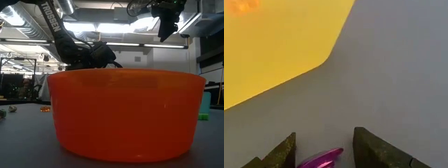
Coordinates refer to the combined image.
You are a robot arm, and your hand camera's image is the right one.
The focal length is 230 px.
Relative to the camera, pixel <410, 153> sits at a depth of 0.09m.
Depth comparison of pixel <435, 12> and pixel <312, 87>: the farther is pixel <435, 12>.
Pixel <435, 12> and pixel <410, 153> sit about 0.09m from each other.
The distance between the lens and pixel <347, 136> is 0.09m.
Pixel <354, 128> lies at roughly 0.10m from the camera.
